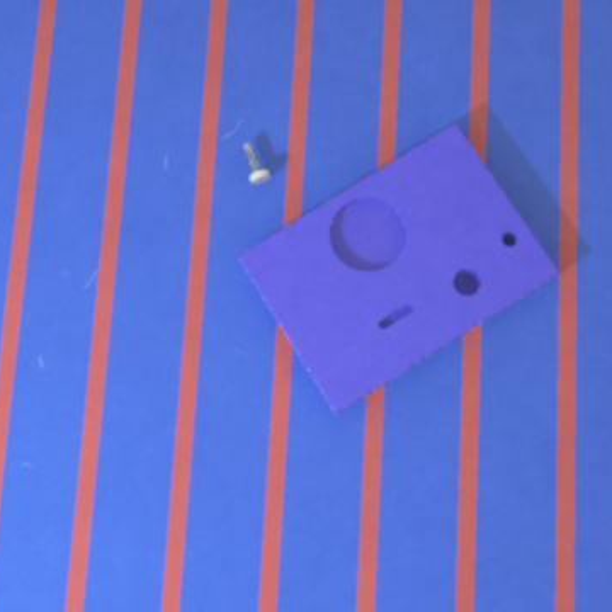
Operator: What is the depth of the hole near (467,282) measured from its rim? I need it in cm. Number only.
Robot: 1.2
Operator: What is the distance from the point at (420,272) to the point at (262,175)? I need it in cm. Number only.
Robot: 11.2
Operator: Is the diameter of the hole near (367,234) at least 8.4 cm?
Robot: Nope.
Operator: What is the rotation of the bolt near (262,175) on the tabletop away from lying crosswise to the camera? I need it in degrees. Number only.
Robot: 69
